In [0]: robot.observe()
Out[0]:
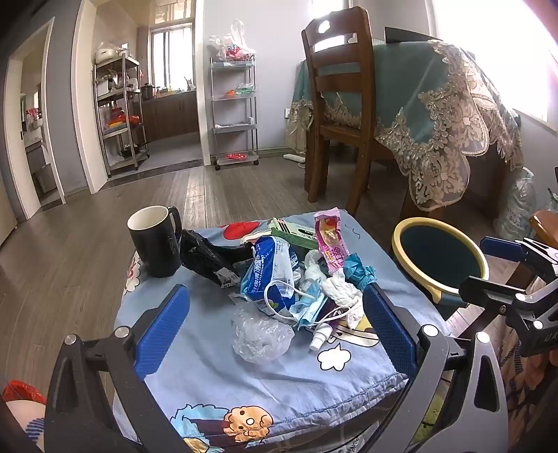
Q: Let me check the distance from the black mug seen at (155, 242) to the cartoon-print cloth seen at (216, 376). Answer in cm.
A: That's roughly 22.8cm.
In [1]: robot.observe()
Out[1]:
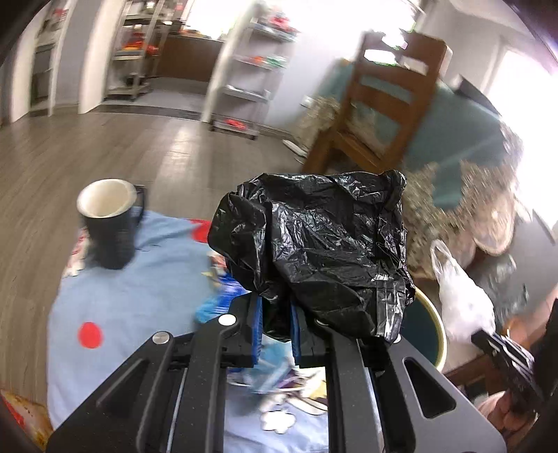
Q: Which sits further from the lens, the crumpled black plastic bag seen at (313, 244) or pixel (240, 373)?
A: Farther: pixel (240, 373)
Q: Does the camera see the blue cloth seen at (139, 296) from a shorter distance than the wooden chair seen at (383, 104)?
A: Yes.
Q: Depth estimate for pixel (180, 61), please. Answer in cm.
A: About 219.6cm from the camera.
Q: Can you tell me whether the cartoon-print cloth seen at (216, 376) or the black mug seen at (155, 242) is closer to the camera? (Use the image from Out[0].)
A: The cartoon-print cloth is closest.
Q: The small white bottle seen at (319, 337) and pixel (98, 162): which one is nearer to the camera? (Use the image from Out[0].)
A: That would be the small white bottle seen at (319, 337).
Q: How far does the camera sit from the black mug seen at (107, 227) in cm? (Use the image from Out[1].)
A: Estimated at 20.4cm.
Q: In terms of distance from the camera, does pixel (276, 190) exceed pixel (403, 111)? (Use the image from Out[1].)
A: No.
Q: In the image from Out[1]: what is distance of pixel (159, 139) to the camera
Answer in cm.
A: Somewhere near 104.3cm.
